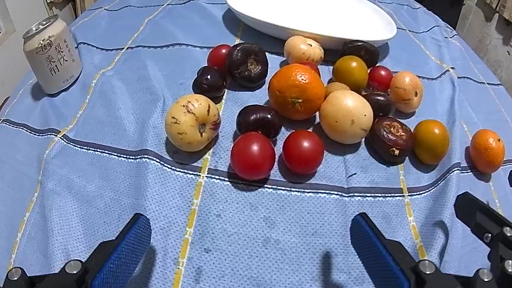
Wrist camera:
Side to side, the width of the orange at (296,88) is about 4.4 cm.
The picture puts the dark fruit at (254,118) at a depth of 17.1 cm.
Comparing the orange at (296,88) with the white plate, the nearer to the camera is the orange.
